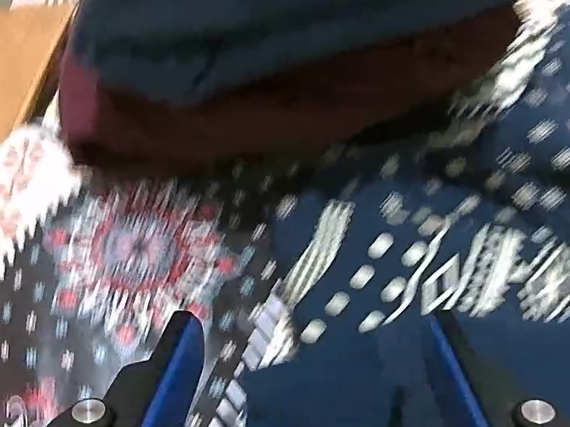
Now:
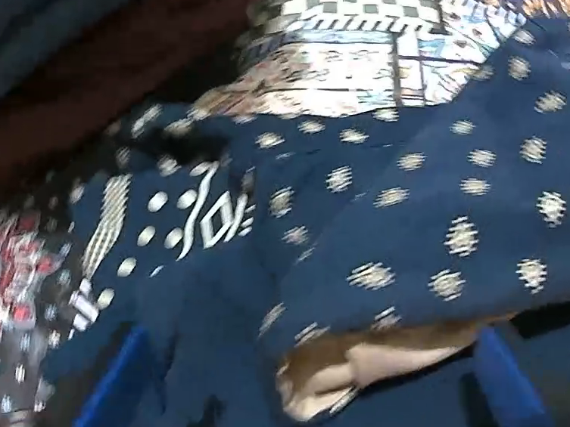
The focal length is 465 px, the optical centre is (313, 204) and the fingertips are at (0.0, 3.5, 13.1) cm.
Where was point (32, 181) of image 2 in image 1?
[220, 168]
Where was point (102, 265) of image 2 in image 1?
[310, 293]
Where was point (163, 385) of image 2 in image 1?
out of view
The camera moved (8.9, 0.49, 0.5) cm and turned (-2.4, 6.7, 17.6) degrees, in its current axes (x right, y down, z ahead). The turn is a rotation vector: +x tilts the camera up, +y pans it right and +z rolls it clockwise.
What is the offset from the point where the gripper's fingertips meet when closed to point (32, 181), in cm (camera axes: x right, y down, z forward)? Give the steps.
In image 1: (220, 168)
Lens distortion: too large to triangulate
Depth ≈ 26.1 cm
Right of the camera ≈ -18.2 cm
Down from the camera ≈ -1.5 cm
From the fingertips = (right, down, depth) - fingertips = (-18.2, -1.5, 26.1) - (0.0, 3.5, 13.1) = (-18.2, -5.0, 13.0) cm
Is that point where the fingertips would close? no
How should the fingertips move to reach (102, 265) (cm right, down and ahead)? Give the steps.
In image 1: (310, 293)
Lens distortion: too large to triangulate
Depth ≈ 21.3 cm
Right of the camera ≈ -10.5 cm
Down from the camera ≈ 3.1 cm
From the fingertips = (right, down, depth) - fingertips = (-10.5, 3.1, 21.3) - (0.0, 3.5, 13.1) = (-10.5, -0.4, 8.2) cm
Is that point where the fingertips would close? no
